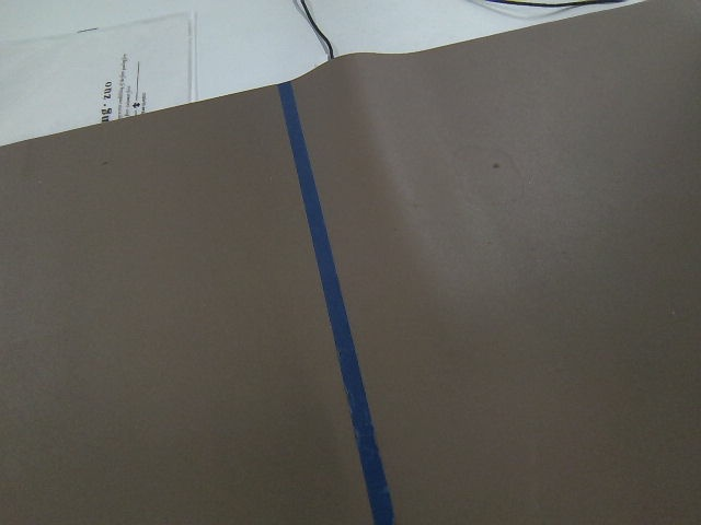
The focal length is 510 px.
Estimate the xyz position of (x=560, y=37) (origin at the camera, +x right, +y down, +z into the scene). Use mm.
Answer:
(155, -169, 376)

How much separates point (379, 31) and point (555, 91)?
261mm

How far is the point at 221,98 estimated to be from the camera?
0.38m

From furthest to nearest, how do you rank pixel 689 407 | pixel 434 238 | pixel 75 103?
pixel 75 103, pixel 434 238, pixel 689 407

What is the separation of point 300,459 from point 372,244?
0.422 ft

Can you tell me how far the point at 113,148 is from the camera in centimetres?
36.3

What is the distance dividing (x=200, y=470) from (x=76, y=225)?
0.18 meters

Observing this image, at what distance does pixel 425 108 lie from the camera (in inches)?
13.98

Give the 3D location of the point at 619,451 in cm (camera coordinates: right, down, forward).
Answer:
(13.0, 9.0, 24.6)

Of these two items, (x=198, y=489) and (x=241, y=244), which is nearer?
(x=198, y=489)

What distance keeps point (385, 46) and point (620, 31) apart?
238 mm

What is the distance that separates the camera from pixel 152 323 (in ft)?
0.98

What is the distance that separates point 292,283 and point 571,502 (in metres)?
0.18

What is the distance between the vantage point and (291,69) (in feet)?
1.75

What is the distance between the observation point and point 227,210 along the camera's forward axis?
33.0cm

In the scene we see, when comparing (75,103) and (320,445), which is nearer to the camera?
(320,445)

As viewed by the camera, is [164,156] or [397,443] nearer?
[397,443]

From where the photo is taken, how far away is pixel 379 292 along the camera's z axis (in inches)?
11.60

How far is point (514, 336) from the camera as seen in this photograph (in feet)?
0.91

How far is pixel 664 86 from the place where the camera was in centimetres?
34.8

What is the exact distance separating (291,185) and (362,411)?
153 millimetres

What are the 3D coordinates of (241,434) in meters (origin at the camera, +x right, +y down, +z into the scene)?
(-0.057, 0.088, 0.265)

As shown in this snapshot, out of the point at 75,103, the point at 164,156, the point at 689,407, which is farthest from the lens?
the point at 75,103
